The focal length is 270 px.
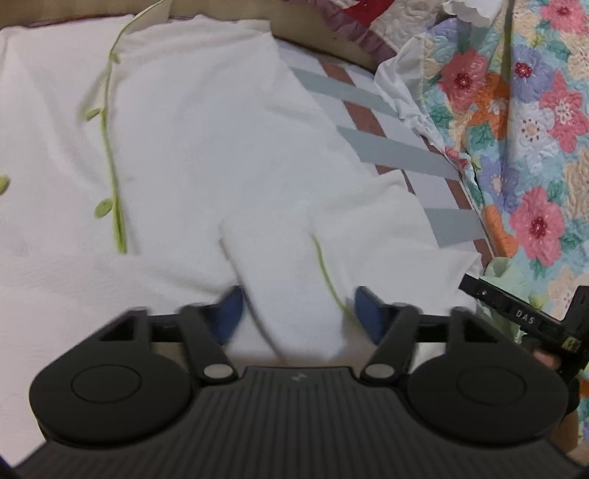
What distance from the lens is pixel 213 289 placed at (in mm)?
175

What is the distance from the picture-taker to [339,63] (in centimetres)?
49.6

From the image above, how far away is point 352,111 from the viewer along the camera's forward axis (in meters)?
0.411

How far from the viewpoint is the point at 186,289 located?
16.6cm

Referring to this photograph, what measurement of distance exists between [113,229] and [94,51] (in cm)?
25.4

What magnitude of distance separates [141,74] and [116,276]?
0.749 ft

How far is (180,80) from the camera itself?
0.259 meters

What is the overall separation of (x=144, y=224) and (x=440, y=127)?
62.6 cm

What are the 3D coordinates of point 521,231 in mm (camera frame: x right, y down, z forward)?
(485, 6, 446)

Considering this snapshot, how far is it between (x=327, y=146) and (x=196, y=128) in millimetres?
152

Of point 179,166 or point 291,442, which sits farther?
point 179,166

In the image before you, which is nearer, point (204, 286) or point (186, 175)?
point (204, 286)

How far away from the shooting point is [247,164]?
0.819ft

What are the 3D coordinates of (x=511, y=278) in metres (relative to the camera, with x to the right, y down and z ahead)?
(0.340, 0.079, 0.332)

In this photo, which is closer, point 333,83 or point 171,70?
point 171,70

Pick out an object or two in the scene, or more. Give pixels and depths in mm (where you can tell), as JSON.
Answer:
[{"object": "floral quilt", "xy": [515, 129], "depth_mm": 431}, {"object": "white knit garment", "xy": [184, 147], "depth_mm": 224}, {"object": "folded white strip", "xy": [287, 280]}]

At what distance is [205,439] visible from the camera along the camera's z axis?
40 mm

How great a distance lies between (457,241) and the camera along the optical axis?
395 millimetres
